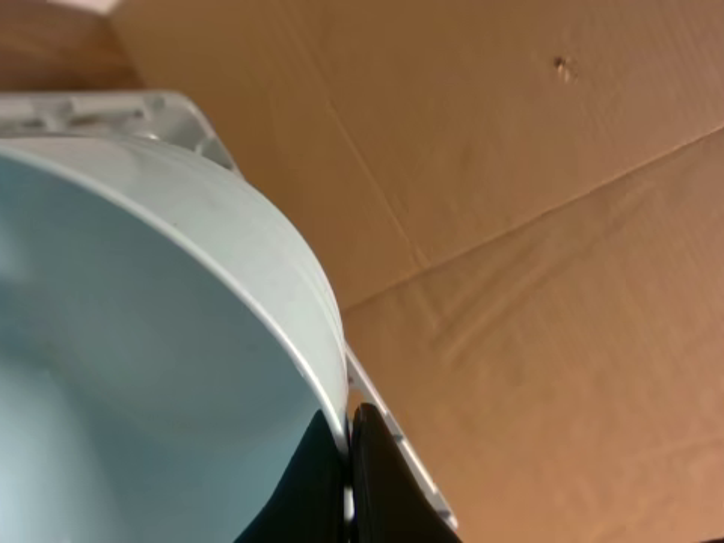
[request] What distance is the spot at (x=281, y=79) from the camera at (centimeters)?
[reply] About 49.8 cm
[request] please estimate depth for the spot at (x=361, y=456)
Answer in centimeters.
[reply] About 7.2 cm
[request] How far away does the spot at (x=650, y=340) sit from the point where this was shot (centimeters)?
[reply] About 50.0 cm
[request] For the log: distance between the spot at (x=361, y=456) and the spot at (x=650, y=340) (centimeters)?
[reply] About 51.5 cm
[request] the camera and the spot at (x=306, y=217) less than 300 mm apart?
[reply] No
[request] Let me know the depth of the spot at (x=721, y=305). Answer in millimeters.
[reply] About 474 mm
